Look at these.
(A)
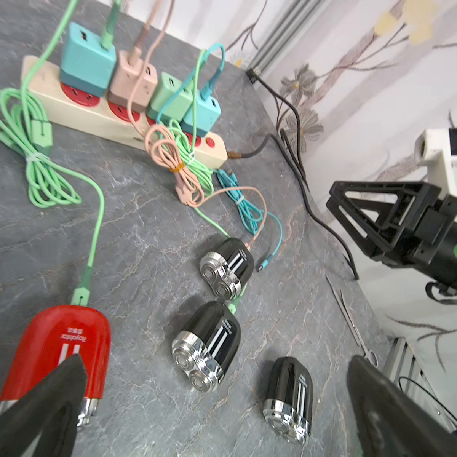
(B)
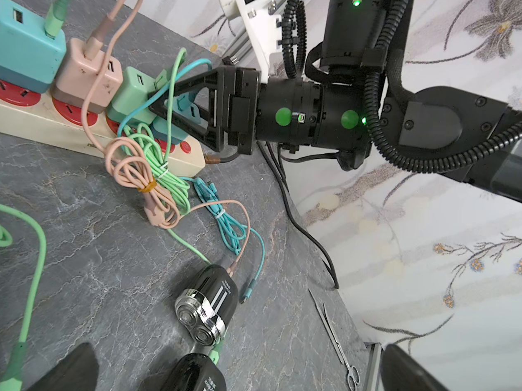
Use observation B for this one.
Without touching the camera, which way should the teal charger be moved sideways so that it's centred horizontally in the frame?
right
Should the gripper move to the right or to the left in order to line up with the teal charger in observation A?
left
